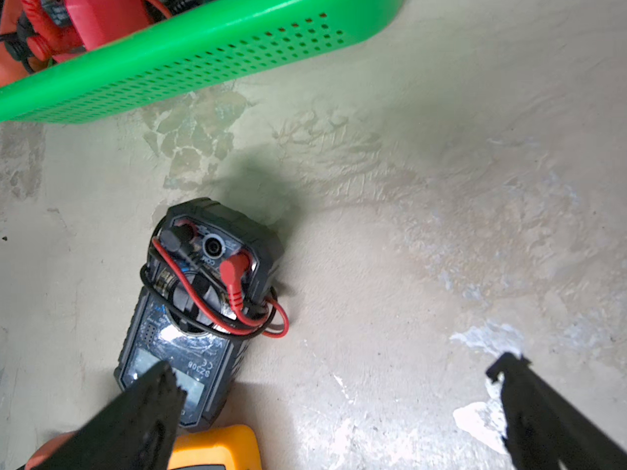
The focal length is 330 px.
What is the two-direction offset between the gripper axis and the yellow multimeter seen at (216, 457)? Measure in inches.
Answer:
left: 2.7, down: 4.6
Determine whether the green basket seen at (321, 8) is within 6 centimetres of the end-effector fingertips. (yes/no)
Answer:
no
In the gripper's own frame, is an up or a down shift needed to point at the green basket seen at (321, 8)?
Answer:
up
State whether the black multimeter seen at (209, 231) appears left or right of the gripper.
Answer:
left
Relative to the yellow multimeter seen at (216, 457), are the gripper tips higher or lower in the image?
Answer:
higher
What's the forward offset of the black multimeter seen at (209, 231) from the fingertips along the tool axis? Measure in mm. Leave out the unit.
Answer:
89
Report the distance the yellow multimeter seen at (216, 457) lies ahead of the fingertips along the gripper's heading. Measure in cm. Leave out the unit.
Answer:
4.0
